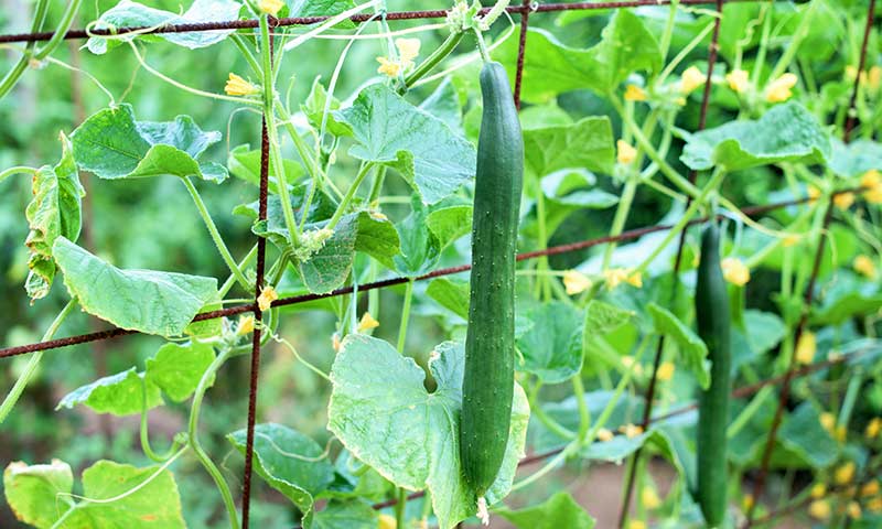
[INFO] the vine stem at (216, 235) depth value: 986 mm
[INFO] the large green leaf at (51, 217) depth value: 934 mm
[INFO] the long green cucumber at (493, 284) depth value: 954 mm
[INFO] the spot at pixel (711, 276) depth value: 1291 mm
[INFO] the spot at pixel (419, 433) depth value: 963 mm
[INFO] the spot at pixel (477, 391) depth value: 958 mm
